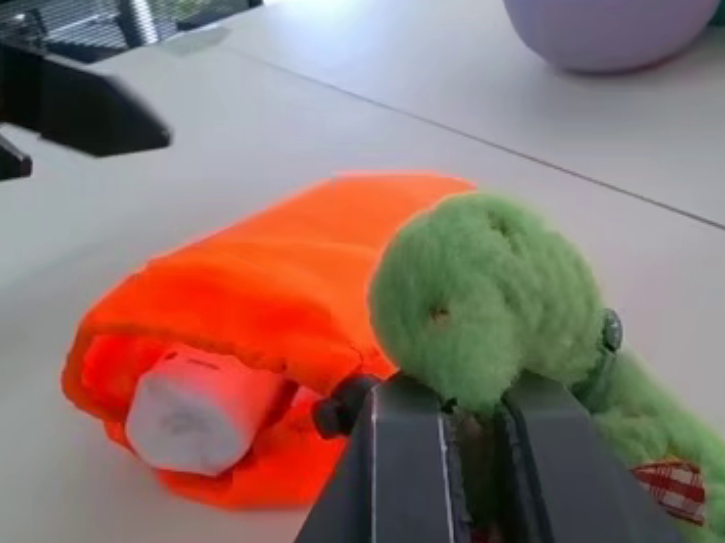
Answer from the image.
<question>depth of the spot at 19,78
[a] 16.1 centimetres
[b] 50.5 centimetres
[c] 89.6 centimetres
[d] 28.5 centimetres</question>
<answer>[d]</answer>
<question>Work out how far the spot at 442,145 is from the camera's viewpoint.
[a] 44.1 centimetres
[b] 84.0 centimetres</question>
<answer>[a]</answer>
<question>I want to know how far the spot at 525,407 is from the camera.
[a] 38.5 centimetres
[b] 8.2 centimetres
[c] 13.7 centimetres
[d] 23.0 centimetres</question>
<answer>[b]</answer>
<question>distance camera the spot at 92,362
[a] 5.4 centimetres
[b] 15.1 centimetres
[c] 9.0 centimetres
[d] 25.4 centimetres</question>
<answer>[d]</answer>
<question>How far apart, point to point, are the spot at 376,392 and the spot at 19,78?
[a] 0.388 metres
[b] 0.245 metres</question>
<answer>[b]</answer>
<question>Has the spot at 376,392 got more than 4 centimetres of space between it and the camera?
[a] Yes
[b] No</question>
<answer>[a]</answer>
